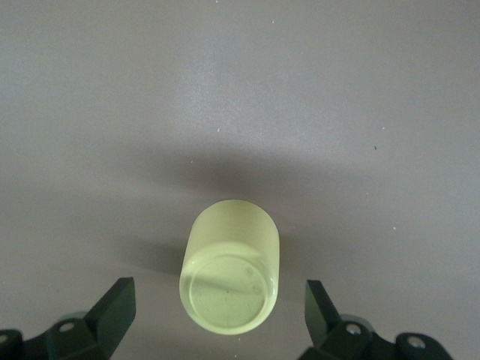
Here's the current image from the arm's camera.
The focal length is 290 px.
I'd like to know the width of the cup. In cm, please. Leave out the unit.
5.7
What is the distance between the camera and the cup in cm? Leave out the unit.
16.0
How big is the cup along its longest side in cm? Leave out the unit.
9.7
